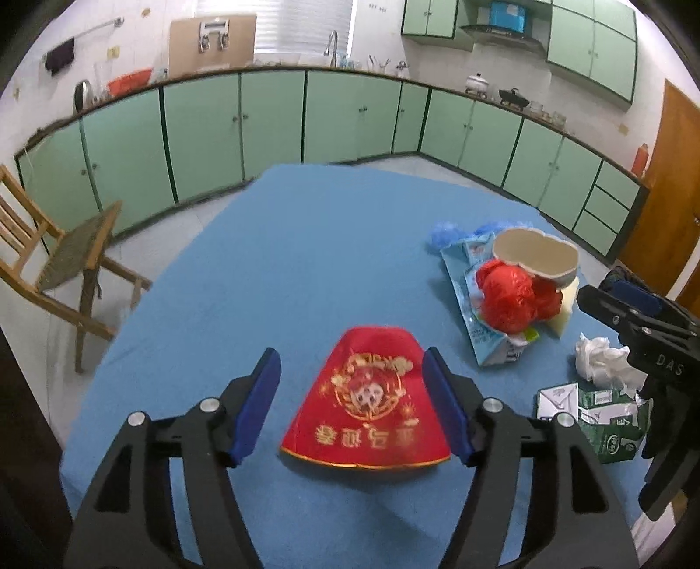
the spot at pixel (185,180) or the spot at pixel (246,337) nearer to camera the spot at pixel (246,337)
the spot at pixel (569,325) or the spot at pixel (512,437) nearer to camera the spot at pixel (512,437)
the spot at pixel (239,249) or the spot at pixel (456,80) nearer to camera the spot at pixel (239,249)
